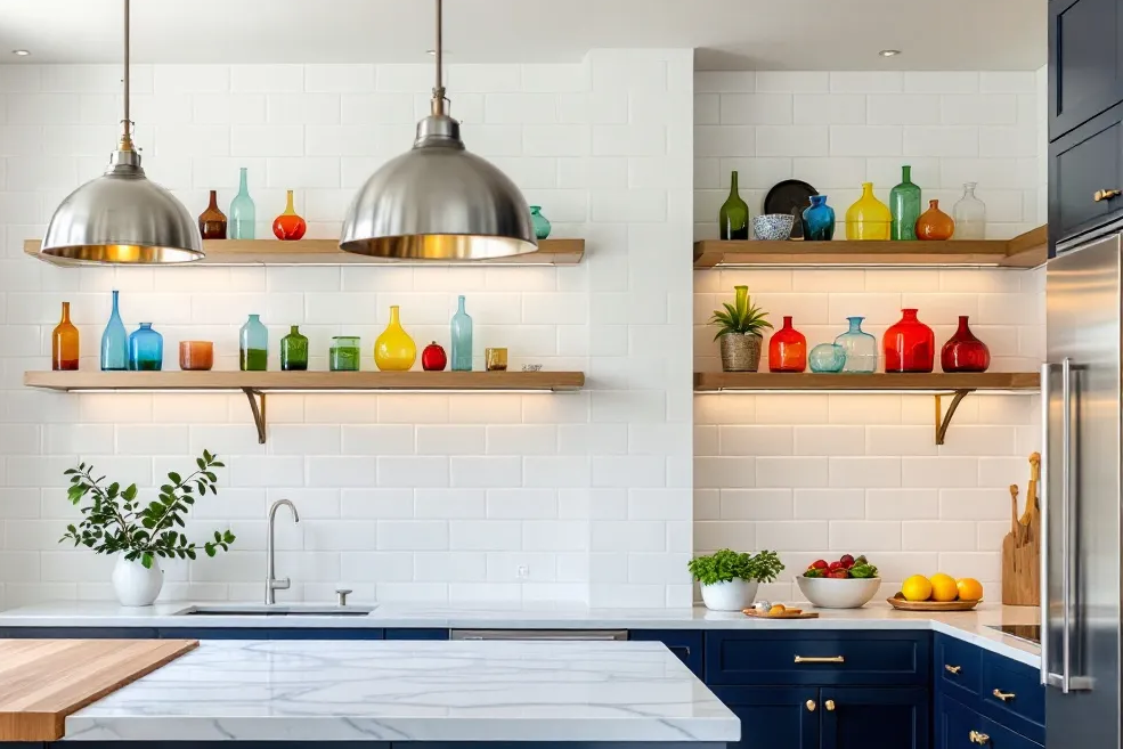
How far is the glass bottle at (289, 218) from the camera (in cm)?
469.9
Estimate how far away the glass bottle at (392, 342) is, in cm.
469.5
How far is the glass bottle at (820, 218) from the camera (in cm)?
473.8
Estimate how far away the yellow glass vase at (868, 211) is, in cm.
476.6
